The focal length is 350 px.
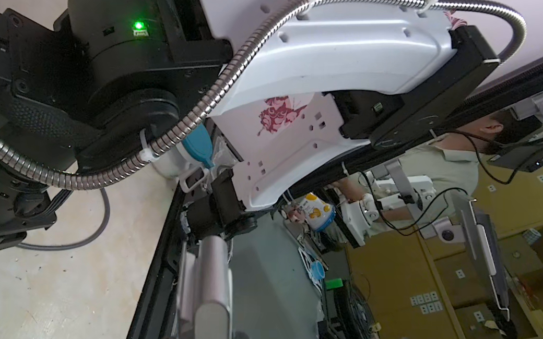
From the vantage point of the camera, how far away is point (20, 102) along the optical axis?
0.14 metres

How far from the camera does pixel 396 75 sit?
272 mm

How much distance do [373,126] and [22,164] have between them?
284 mm

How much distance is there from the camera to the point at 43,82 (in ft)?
0.49

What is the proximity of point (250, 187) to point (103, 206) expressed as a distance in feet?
0.65

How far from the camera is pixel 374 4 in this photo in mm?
241

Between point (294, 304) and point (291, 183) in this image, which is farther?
point (294, 304)

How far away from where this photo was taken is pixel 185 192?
606 millimetres

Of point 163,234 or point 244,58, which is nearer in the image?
point 244,58

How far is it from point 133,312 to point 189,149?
0.786ft

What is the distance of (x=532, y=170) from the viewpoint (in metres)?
0.66

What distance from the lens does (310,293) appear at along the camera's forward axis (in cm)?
96.6

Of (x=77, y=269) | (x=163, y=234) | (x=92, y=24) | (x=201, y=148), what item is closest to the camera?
(x=92, y=24)

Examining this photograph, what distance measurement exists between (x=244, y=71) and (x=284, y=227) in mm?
830

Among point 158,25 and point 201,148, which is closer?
point 158,25

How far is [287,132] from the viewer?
42.2 cm

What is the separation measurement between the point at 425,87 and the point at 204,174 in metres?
0.38

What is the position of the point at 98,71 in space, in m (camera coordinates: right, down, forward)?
(-0.080, -0.043, 0.148)

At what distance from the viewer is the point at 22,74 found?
0.458 feet

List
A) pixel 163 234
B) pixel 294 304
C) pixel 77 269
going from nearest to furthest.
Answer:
pixel 77 269
pixel 163 234
pixel 294 304

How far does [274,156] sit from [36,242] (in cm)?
28.7

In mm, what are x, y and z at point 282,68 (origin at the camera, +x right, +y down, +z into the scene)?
(5, -55, 205)

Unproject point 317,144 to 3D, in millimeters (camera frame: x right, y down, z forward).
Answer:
(44, -25, 391)
